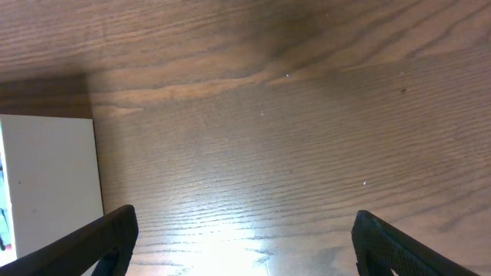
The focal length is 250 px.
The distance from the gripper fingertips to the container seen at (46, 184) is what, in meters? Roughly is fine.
Approximately 0.20 m

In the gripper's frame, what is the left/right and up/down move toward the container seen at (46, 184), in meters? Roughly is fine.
0.17 m to the left / 0.05 m down

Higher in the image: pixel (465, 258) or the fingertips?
The fingertips

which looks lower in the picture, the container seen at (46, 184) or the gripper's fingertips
The gripper's fingertips

